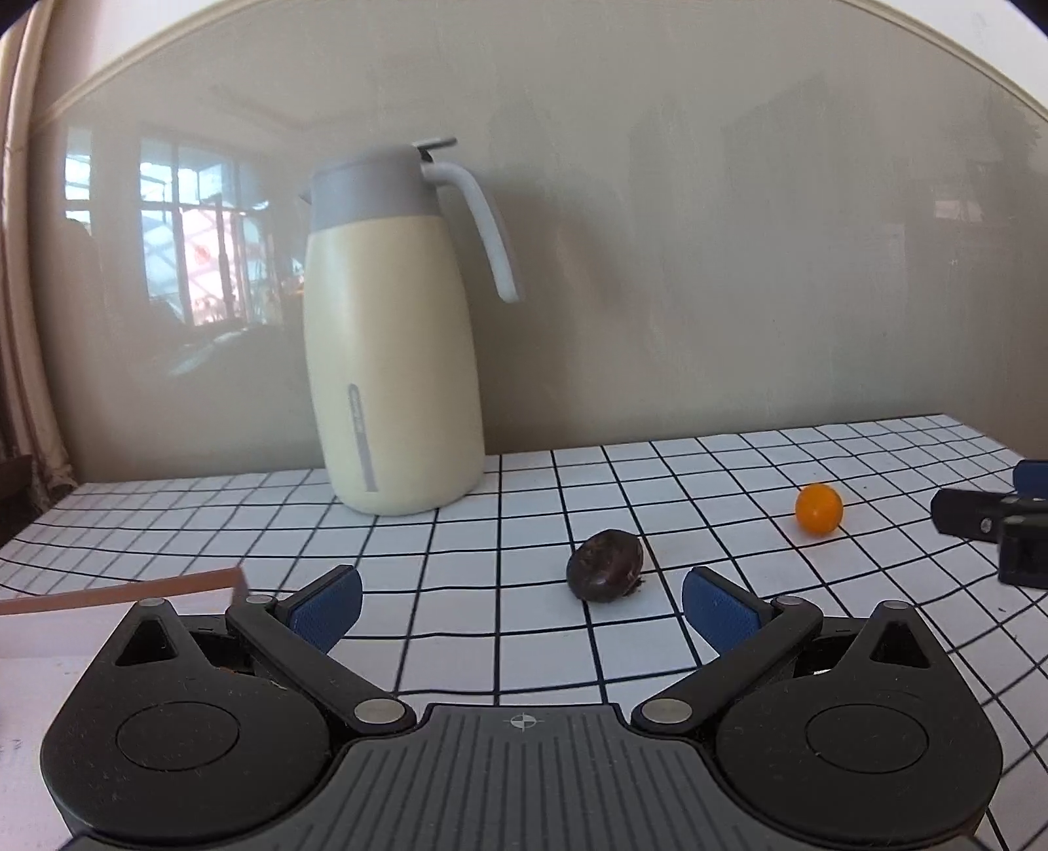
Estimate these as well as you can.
For the dark brown wrinkled fruit at (606, 565), the stationary target, which direction must the orange fruit at (820, 509) be moved horizontally in the image?
Left.

Answer right or left: where is the tall cream thermos jug relative to the orange fruit at (820, 509) in the photo?
Left.

Up or down: where is the dark brown wrinkled fruit at (606, 565) in the image relative to the tall cream thermos jug?
Down.

Is the gripper opening of 2 cm wide enough to fit around the dark brown wrinkled fruit at (606, 565)?
No.

In this photo, would you say the orange fruit at (820, 509) is down or up from the tall cream thermos jug?
Down.

